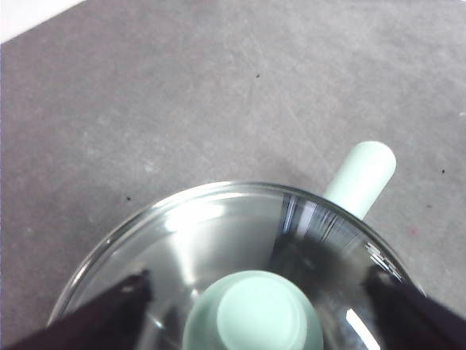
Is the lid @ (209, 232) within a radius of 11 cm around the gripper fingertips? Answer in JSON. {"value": true}
